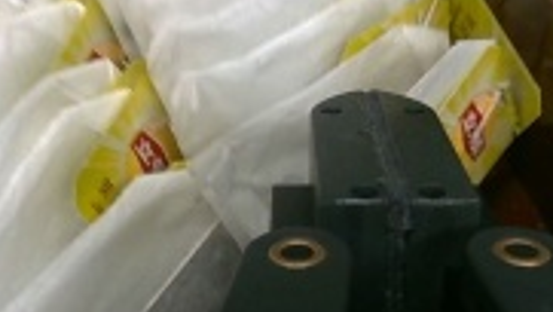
**Question:** Do you have the white tea bags in sight? Answer yes or no.
**Answer:** yes

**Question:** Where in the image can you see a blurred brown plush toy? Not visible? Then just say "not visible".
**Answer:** not visible

**Question:** How far is the point at (417, 78) from me, looking through this camera? Reply in plain English.
**Answer:** The point at (417, 78) lies at roughly 12.6 centimetres from the camera.

